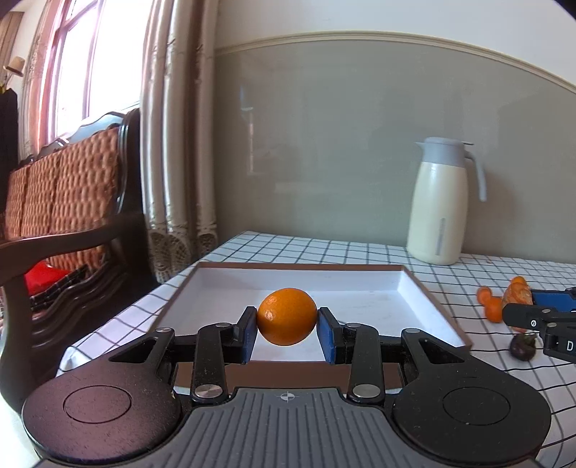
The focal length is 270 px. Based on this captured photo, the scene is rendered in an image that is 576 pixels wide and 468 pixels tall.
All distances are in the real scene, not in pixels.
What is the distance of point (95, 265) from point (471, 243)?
1.110 m

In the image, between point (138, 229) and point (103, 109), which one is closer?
point (138, 229)

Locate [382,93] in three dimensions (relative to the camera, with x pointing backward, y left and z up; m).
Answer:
(-0.567, -0.238, 0.389)

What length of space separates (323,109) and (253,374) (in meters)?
0.631

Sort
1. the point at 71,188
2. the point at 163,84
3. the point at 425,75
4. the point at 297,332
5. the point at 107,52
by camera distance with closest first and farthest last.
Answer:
the point at 297,332
the point at 425,75
the point at 163,84
the point at 71,188
the point at 107,52

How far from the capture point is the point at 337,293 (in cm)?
41.9

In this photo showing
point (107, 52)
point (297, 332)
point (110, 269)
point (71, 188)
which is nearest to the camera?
point (297, 332)

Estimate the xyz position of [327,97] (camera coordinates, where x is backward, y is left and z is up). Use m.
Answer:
(-0.610, -0.101, 0.389)

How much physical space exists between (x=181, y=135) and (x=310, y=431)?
0.717 meters

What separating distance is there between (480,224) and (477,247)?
6.5cm

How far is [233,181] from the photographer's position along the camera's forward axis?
749 millimetres

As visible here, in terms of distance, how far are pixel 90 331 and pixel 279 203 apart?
2.091ft

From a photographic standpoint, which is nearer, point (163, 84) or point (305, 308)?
point (305, 308)

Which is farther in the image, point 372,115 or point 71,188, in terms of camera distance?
point 71,188

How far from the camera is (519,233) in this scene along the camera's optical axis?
21.55 inches

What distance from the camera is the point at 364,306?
382mm

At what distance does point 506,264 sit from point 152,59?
1.105 metres

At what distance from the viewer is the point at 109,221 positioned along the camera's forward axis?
0.630m

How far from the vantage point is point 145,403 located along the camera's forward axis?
2.01 inches

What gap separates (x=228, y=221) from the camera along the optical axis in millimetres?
790

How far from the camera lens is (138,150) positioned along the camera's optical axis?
2.229 feet

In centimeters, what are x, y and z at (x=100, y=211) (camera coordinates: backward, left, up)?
(-68.3, 58.0, 11.5)

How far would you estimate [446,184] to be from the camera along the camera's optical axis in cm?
47.7
